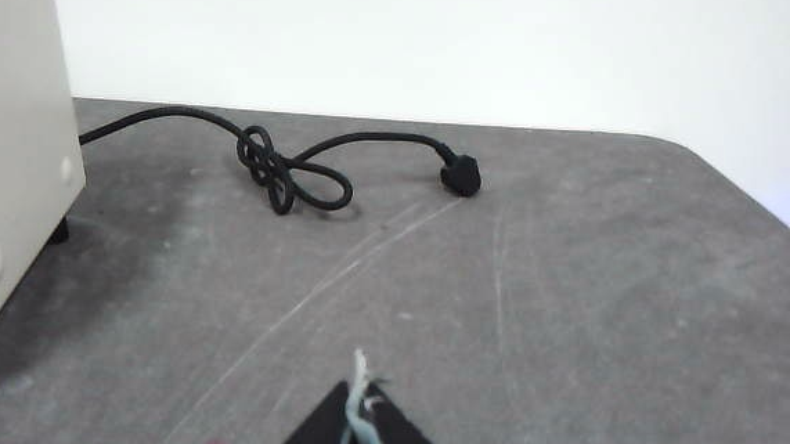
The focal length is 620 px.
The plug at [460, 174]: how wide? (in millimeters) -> 31mm.
